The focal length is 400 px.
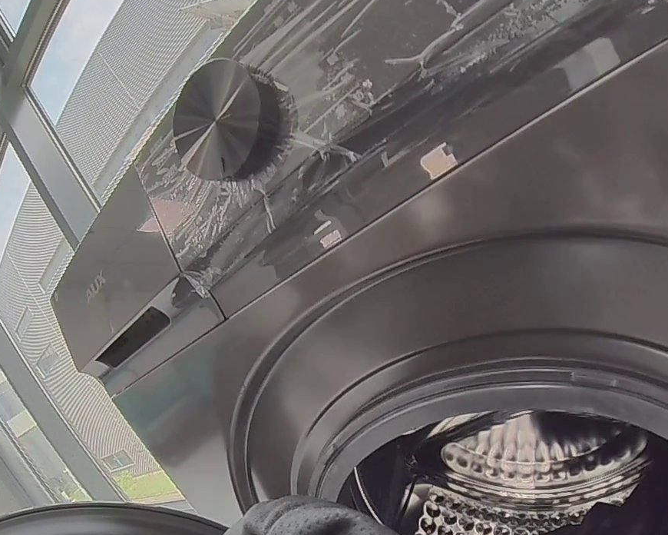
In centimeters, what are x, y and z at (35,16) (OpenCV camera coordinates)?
(-108.0, -103.0, 116.2)

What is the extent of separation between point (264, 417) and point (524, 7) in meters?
0.27

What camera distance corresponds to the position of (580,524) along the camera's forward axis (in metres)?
0.38

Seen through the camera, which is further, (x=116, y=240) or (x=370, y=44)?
(x=116, y=240)

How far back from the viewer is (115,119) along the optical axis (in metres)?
1.22

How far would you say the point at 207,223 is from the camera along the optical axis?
0.21 m

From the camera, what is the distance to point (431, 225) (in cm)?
17.6

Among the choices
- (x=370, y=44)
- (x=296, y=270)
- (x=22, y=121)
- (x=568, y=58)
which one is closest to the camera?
(x=568, y=58)

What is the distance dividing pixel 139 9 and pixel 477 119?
133.5 cm

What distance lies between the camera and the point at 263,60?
18.1 centimetres

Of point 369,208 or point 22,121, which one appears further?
point 22,121

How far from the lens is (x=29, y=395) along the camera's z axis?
1.99 m

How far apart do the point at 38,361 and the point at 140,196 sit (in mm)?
2562

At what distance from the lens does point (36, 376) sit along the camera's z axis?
2.08 m

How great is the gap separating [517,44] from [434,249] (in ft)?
0.29

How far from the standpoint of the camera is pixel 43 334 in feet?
6.08

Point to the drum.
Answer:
[540,490]

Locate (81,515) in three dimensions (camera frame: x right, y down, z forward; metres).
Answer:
(-0.192, 0.189, 0.230)
